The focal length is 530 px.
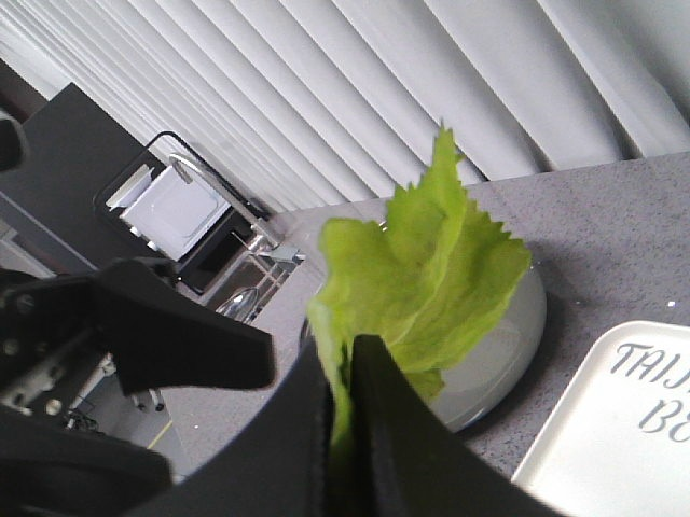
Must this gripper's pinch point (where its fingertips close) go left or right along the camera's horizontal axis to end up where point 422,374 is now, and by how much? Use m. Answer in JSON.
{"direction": "right", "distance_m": 0.021}

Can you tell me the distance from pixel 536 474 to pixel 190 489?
43.0 centimetres

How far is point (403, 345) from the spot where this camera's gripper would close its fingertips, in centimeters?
2.4

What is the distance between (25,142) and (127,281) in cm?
8.3

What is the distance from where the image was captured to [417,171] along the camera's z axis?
1002 mm

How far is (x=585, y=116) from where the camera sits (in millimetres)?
633

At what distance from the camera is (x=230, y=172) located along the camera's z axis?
5.747ft

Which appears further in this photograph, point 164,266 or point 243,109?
point 243,109

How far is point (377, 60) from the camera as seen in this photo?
824 mm

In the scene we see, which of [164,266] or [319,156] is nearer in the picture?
[164,266]

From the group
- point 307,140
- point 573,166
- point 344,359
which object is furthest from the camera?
point 307,140

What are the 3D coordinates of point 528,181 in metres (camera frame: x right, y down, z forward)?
(0.278, -0.091, 0.808)

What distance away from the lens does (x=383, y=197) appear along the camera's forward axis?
1205 millimetres

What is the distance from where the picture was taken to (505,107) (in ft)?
2.395

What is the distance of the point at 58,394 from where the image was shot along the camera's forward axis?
0.207 meters

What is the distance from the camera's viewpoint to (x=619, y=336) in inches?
18.43

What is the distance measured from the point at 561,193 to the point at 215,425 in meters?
0.691

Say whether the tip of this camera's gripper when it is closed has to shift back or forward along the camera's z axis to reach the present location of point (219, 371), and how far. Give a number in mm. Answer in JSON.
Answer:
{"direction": "forward", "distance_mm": 80}

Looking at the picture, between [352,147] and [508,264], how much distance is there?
992 mm

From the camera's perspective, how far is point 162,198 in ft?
6.464

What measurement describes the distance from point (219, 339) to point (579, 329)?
0.423 m

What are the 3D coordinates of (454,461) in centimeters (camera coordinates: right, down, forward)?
(1.5, 2.9, 7.1)

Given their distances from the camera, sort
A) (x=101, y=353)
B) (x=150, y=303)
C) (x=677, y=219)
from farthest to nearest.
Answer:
1. (x=677, y=219)
2. (x=101, y=353)
3. (x=150, y=303)

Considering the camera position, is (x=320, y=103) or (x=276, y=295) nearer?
(x=320, y=103)

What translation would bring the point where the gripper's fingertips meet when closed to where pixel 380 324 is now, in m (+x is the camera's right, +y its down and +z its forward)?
(0.008, -0.011, 0.003)

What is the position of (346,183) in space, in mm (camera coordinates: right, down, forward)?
(6, -140, 1278)

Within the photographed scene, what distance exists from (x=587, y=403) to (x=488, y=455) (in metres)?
0.099
